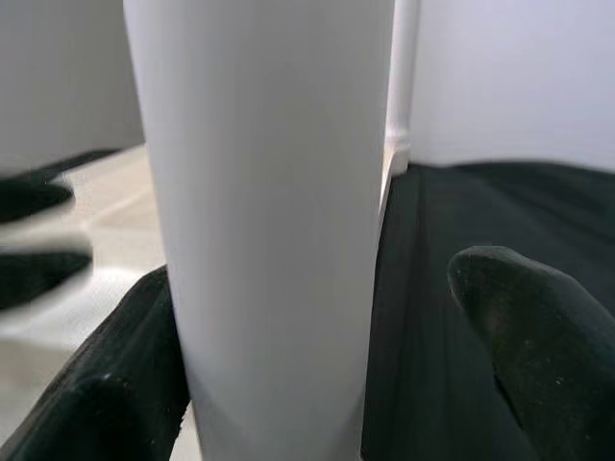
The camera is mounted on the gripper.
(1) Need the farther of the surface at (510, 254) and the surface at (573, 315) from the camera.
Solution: the surface at (510, 254)
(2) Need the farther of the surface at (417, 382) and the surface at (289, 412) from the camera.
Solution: the surface at (417, 382)
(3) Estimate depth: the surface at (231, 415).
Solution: ~6.5 centimetres
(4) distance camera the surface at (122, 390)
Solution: ~5.5 centimetres
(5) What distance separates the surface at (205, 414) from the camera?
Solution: ~6.8 centimetres
